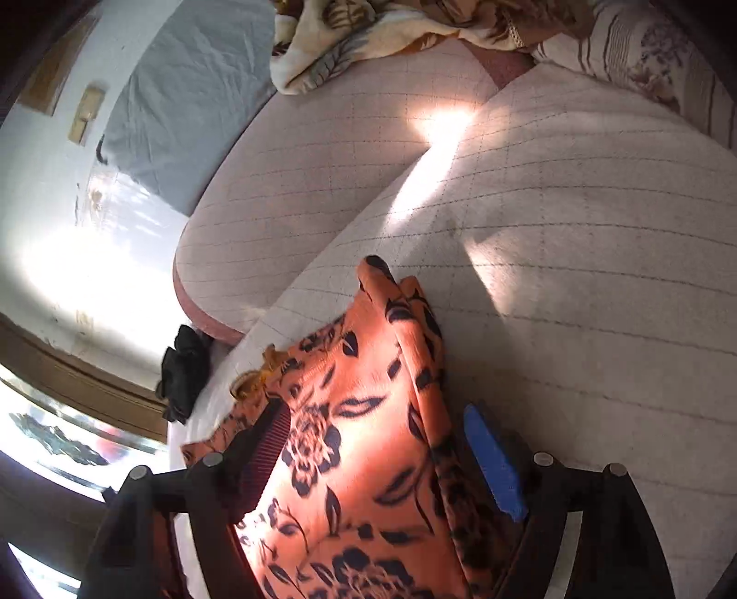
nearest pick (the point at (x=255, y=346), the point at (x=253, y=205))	the point at (x=253, y=205)
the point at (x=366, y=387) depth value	172 millimetres
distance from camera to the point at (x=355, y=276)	296 millimetres
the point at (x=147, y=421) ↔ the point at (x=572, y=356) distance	1454 millimetres
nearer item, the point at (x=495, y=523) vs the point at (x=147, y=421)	the point at (x=495, y=523)
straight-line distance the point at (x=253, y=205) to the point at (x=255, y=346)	222 millimetres
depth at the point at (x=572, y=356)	122 millimetres
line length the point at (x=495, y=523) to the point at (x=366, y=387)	109 millimetres
